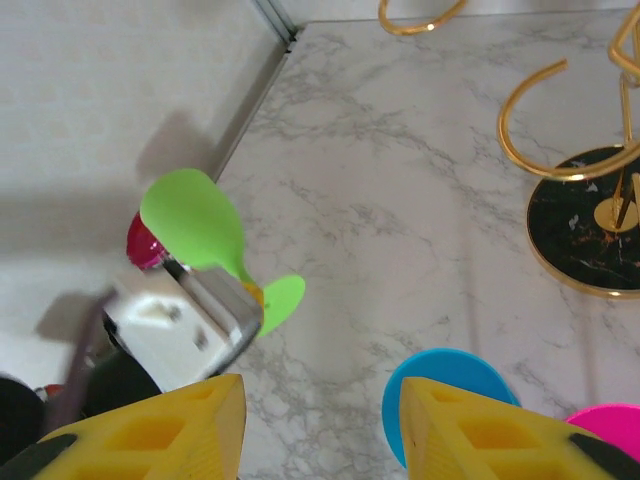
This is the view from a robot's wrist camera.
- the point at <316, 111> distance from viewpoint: 65.3 centimeters.
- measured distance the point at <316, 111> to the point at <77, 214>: 41.6 centimeters.
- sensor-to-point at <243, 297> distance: 20.9 centimeters.
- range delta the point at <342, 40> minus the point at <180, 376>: 49.2 centimeters.
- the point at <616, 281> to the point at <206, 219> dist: 37.7 centimeters.
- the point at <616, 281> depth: 35.0 centimeters.
